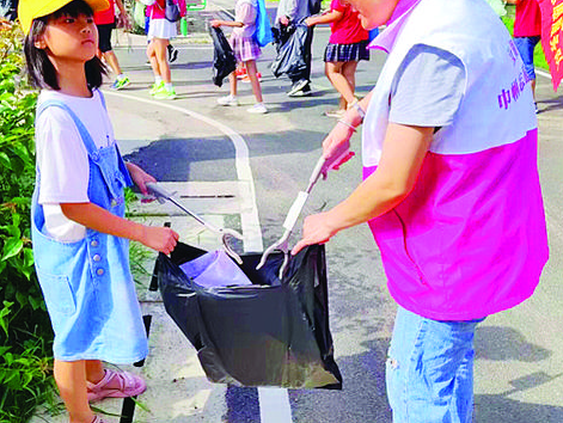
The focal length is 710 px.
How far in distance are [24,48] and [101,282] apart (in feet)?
2.61

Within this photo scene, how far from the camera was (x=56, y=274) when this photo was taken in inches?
90.6

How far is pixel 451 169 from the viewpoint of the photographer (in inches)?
71.3

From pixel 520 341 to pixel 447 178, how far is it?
2.04 m

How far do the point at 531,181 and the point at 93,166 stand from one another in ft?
4.33

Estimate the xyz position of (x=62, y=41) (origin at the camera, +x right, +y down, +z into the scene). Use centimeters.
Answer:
(-68, -53, 215)

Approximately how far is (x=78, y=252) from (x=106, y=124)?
1.51 feet

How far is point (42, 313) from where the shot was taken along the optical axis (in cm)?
315

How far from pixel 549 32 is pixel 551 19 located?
13cm

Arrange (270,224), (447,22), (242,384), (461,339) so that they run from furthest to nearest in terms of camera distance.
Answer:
(270,224), (242,384), (461,339), (447,22)

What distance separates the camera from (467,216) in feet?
6.05

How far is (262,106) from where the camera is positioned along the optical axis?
27.4ft

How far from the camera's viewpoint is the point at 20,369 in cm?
272

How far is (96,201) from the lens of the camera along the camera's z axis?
2.29m

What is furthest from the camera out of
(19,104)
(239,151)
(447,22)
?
(239,151)

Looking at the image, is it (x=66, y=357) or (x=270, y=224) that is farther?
(x=270, y=224)

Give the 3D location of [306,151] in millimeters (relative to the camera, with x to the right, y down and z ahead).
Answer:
(239, -580, 6781)

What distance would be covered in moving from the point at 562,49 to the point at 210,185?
3.92 meters

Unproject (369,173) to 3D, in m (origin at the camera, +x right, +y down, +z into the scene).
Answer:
(0.23, -0.10, 1.89)

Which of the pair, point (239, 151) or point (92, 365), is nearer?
point (92, 365)

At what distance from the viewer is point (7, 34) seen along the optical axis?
305 cm

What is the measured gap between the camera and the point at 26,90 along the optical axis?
3.27 m
